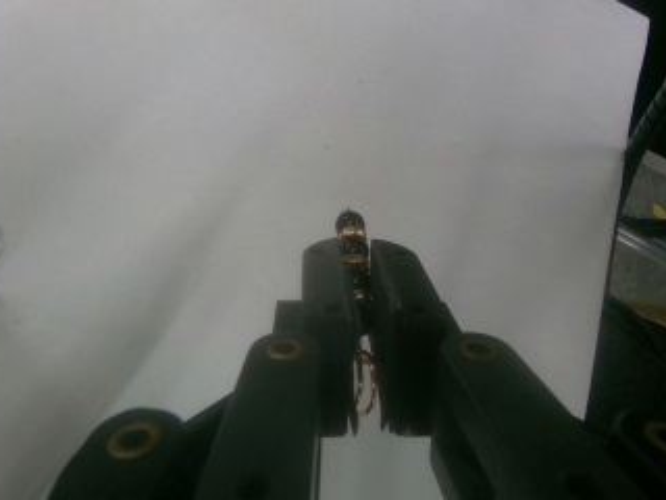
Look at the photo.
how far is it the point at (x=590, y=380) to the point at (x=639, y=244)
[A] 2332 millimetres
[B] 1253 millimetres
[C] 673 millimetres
[B]
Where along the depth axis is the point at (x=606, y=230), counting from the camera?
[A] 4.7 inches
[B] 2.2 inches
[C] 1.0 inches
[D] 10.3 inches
[D]
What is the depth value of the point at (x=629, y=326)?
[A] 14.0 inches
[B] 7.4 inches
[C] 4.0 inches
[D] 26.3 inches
[A]
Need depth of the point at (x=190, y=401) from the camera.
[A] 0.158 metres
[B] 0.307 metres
[A]
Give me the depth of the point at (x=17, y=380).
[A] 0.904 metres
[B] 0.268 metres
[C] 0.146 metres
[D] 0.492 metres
[C]
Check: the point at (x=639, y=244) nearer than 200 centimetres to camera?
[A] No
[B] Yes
[B]
